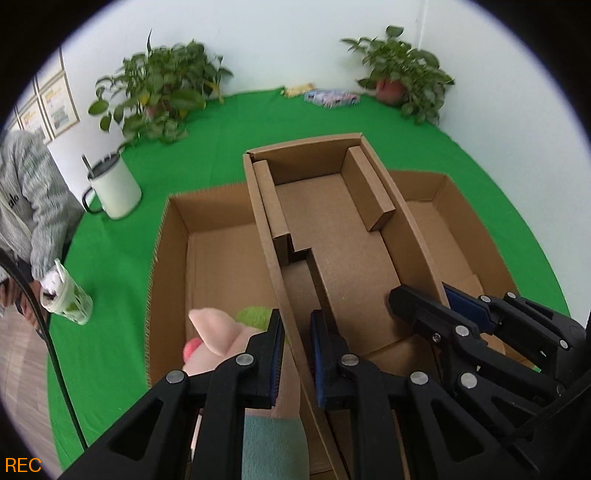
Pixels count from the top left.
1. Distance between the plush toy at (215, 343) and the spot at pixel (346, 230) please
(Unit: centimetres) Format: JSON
{"value_cm": 11.9}
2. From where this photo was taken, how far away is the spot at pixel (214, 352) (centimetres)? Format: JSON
{"value_cm": 14.1}
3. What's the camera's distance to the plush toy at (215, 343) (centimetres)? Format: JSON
{"value_cm": 14.3}
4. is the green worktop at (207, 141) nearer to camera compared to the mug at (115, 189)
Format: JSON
{"value": false}
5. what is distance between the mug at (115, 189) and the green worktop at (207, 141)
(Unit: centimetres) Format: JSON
{"value_cm": 27.2}
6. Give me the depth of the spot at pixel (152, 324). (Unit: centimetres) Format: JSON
{"value_cm": 16.5}
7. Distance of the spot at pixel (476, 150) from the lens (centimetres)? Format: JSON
{"value_cm": 54.0}
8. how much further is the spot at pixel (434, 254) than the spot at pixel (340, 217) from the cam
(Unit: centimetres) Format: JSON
{"value_cm": 15.1}
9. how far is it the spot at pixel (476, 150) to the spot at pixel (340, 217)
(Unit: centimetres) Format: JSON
{"value_cm": 78.6}
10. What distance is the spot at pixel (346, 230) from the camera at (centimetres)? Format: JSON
{"value_cm": 14.6}
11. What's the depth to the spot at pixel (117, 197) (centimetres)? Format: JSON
{"value_cm": 30.1}
